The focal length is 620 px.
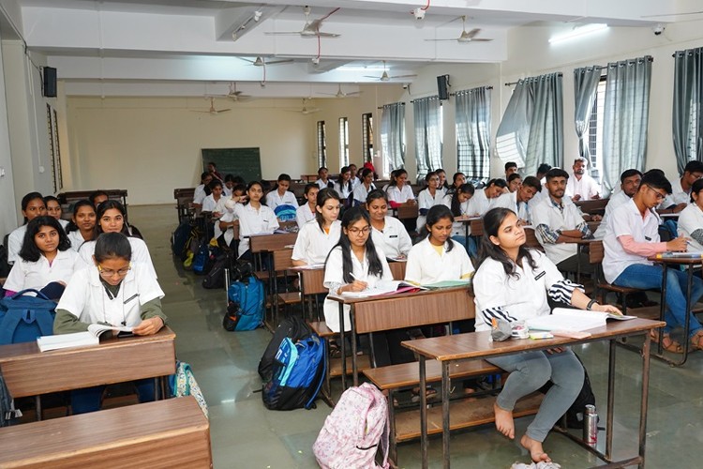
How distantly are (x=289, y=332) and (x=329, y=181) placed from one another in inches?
342

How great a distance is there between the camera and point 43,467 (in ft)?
5.41

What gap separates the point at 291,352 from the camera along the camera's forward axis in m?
3.41

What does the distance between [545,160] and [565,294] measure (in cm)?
671

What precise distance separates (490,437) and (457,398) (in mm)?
250

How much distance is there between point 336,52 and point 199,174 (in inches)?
469

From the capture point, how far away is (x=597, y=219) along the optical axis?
6.86 m

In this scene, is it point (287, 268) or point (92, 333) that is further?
point (287, 268)

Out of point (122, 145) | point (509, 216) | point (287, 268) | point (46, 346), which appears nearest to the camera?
point (46, 346)

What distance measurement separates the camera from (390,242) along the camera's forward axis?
15.3 feet

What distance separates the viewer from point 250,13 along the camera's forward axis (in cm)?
700

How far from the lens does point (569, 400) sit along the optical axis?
8.82 feet

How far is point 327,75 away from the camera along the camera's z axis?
1238cm

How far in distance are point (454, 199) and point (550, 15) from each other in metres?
2.32

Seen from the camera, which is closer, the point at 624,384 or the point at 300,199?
the point at 624,384

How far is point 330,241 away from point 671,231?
3288 mm

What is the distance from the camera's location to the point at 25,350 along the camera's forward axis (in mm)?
2395

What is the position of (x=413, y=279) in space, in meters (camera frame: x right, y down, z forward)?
(0.38, 0.27, 3.75)

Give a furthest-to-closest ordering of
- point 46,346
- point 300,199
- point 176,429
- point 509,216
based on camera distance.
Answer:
1. point 300,199
2. point 509,216
3. point 46,346
4. point 176,429

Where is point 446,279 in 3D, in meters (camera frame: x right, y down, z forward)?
(0.56, 0.27, 3.66)

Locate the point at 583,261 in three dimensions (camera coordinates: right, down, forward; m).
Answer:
(1.88, 0.22, 5.04)

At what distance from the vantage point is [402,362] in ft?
11.8
